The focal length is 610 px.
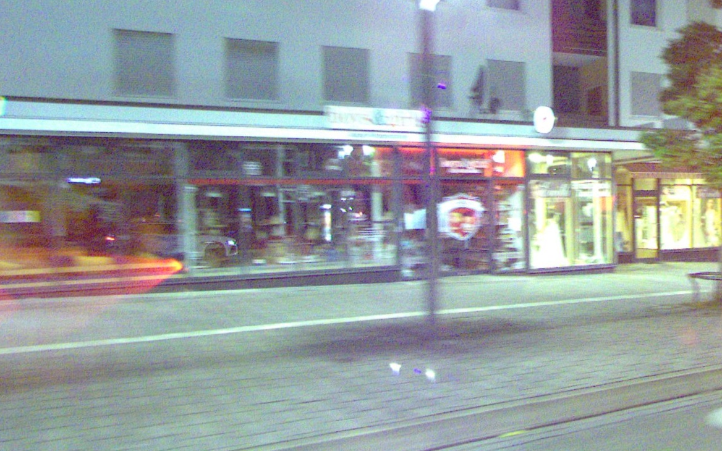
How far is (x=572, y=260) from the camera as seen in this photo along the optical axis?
1546cm

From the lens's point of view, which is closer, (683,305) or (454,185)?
(683,305)

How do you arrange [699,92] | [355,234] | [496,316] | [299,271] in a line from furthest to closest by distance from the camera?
[355,234] → [299,271] → [699,92] → [496,316]

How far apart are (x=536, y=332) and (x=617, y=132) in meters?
9.13

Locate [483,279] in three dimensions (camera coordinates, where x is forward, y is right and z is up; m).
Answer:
(13.05, 2.68, -1.13)

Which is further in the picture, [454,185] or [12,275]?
[454,185]

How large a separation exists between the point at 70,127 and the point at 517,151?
970 cm

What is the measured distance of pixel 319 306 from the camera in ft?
32.3

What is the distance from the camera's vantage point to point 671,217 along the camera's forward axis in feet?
73.7

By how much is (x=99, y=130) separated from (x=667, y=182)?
17.7 meters

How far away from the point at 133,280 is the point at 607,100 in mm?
15121

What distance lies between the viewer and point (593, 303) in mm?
10204

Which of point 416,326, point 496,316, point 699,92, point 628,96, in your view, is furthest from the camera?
point 628,96

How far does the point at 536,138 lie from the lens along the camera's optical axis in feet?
46.7

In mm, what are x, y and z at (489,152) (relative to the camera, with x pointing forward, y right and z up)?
(16010, 3460, 1864)

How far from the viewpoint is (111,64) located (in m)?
15.1

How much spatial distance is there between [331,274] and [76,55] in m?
7.82

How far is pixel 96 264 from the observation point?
1200 centimetres

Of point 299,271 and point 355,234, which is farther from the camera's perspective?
point 355,234

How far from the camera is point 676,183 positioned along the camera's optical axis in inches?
810

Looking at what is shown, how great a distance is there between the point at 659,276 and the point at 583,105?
835 centimetres

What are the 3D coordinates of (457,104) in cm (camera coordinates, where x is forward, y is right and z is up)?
(1763, 285, 341)

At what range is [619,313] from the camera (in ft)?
30.1
